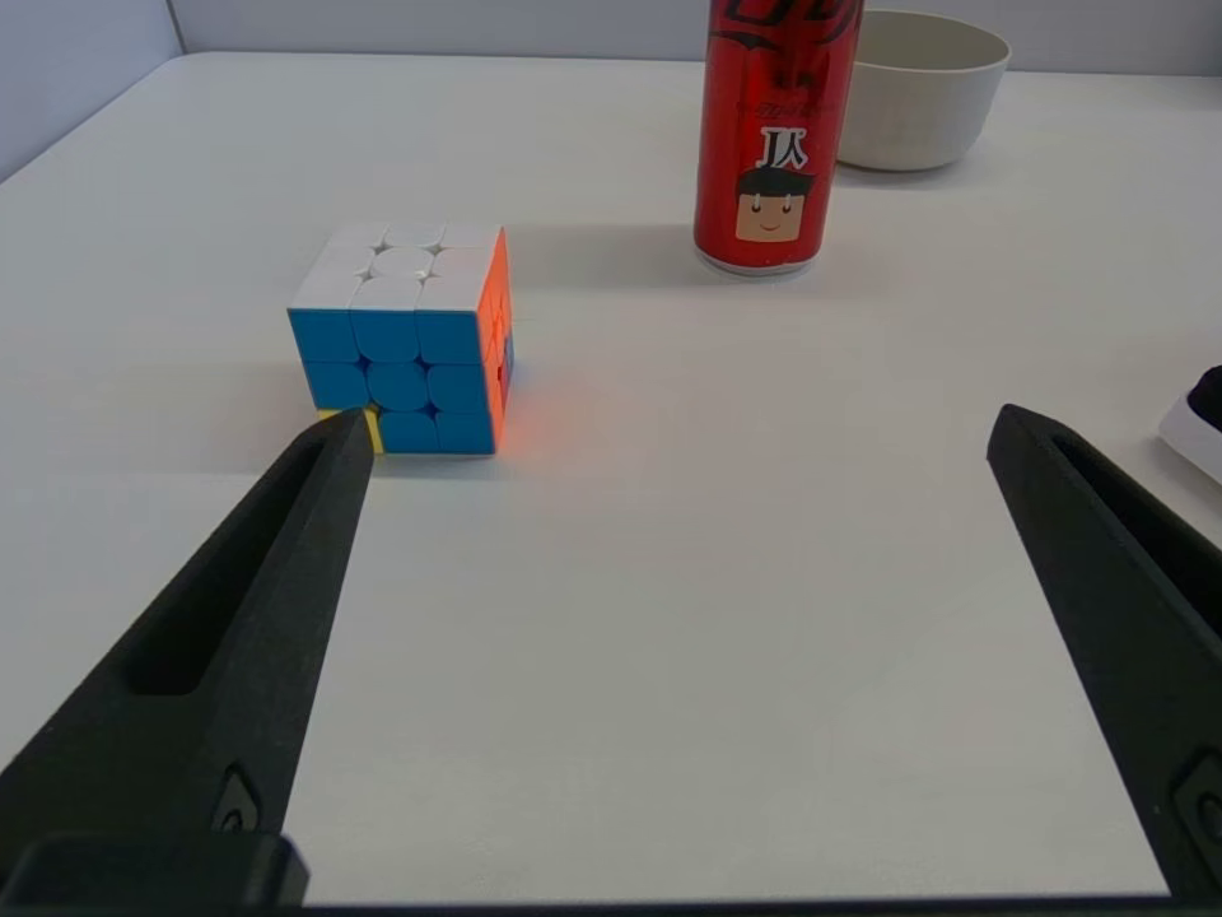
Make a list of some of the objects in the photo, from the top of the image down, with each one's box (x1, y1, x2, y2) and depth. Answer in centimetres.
red soda can: [694, 0, 864, 275], 30.3 cm
white bowl: [839, 10, 1011, 171], 39.7 cm
rubik's cube: [289, 223, 514, 455], 23.8 cm

